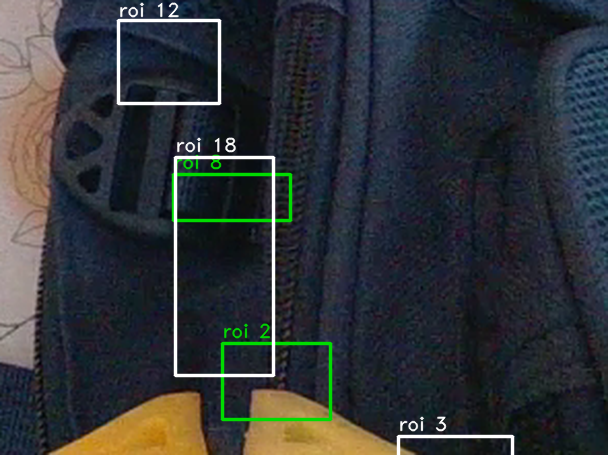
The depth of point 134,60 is 15.4 cm.
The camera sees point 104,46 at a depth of 15.7 cm.
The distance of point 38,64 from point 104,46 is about 4.9 cm.
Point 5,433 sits 17.3 cm from the camera.
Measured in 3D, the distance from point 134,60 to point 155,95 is 1.3 cm.
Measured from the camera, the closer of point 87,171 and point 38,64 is point 87,171.
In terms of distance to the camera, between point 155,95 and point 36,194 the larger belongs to point 36,194.
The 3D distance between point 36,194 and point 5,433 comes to 5.5 cm.
